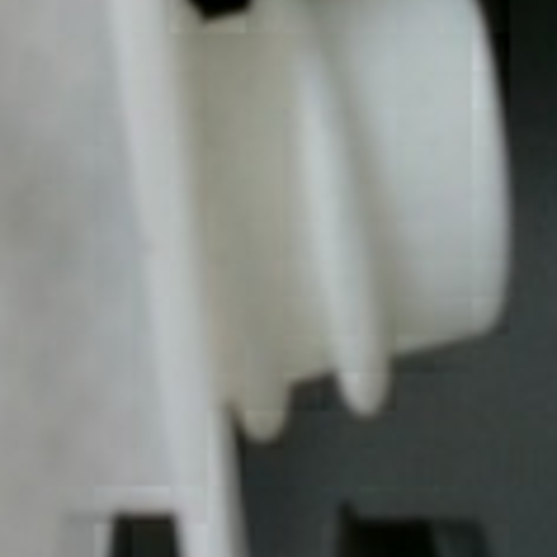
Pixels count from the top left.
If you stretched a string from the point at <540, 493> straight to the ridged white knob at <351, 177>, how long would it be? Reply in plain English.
The distance from the point at <540, 493> to the ridged white knob at <351, 177> is 0.061 meters.

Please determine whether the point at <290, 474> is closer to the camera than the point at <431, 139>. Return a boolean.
false

